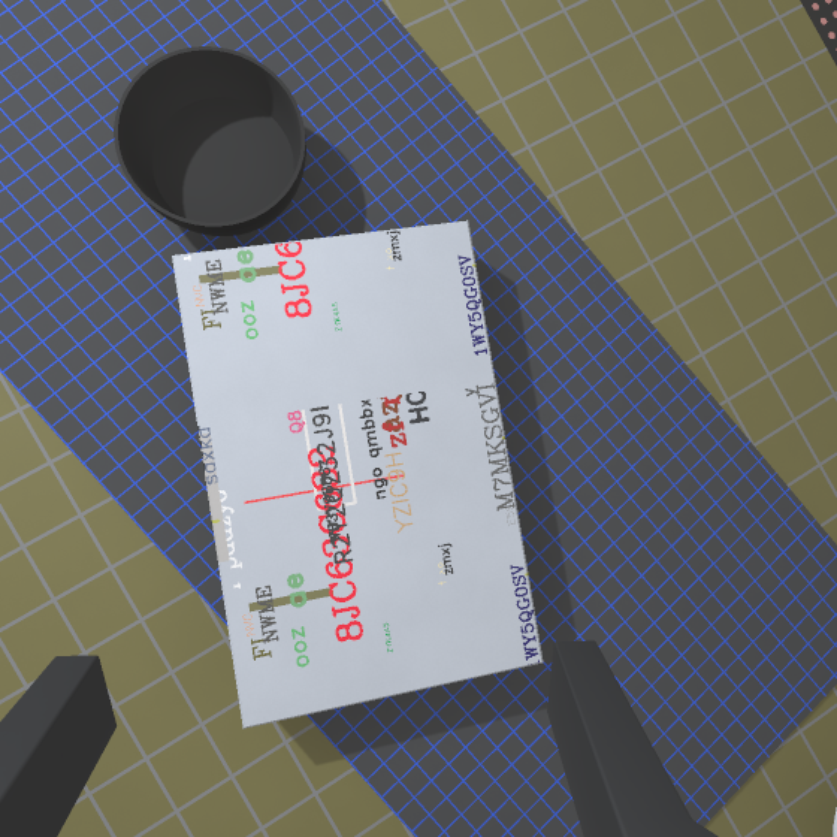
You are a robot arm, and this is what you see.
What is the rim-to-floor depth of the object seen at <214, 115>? roughly 2 centimeters
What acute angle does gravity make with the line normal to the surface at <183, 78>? roughly 78°
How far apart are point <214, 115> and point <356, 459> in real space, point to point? roughly 15 centimeters
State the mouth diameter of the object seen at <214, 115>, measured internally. roughly 7 centimeters
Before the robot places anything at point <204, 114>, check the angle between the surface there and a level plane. roughly 0°
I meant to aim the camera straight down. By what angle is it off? roughly 7°
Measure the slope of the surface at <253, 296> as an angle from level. roughly 0°
